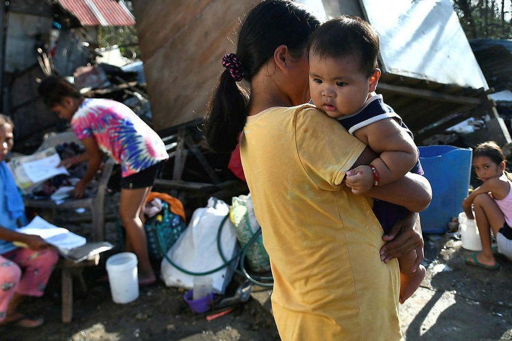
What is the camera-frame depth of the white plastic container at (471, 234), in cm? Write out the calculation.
Edge pixels: (464, 212), (471, 251)
Actual size parallel to the image plane: about 36.5 cm
Apparent size = sqrt((471 - 464)^2 + (251 - 212)^2) = 40 px
Focal length: about 480 px
Distance = focal length * actual size / apparent size = 480 * 36.5 / 40 = 438.0 cm
